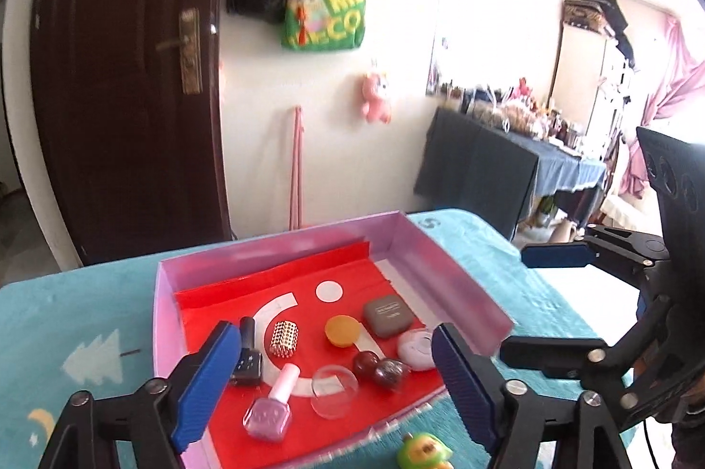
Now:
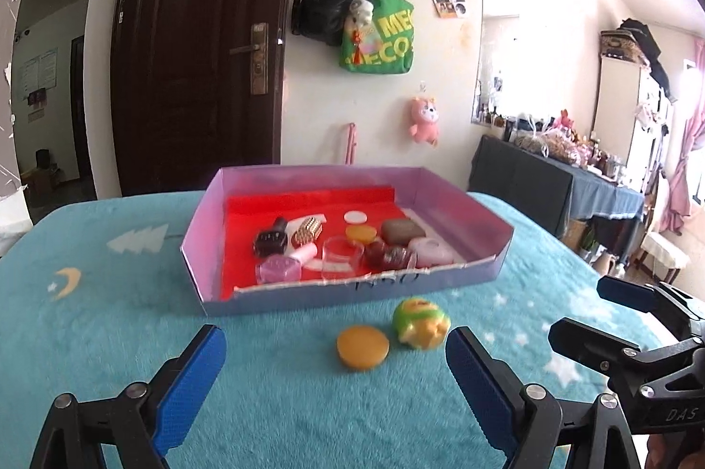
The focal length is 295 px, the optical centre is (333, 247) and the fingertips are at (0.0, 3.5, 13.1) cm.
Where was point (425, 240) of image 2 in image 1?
[418, 337]
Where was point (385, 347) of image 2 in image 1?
out of view
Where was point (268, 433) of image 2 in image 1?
out of view
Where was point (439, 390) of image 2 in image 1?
out of view
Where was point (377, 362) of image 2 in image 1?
out of view
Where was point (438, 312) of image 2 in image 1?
[442, 453]
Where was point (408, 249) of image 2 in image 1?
[401, 357]
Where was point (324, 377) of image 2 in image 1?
out of view
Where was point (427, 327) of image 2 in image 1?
out of view
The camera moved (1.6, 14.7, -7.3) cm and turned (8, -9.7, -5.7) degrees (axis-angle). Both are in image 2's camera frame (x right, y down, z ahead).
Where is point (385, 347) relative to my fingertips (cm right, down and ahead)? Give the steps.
Same point in image 1: out of view, so can't triangulate
Estimated depth ≈ 20.2 cm
Right of the camera ≈ 3.8 cm
Down from the camera ≈ 7.2 cm
Offset = (right, down, depth) - fingertips = (3.8, 7.2, 20.2) - (0.0, 3.5, 13.1) = (3.8, 3.7, 7.1) cm
Between the fingers? no
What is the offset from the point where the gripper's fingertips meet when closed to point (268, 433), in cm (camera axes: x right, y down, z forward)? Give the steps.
Same point in image 1: out of view, so can't triangulate
Estimated depth ≈ 15.2 cm
Right of the camera ≈ -4.0 cm
Down from the camera ≈ 11.4 cm
Offset = (right, down, depth) - fingertips = (-4.0, 11.4, 15.2) - (0.0, 3.5, 13.1) = (-4.0, 7.9, 2.1) cm
Between the fingers? no
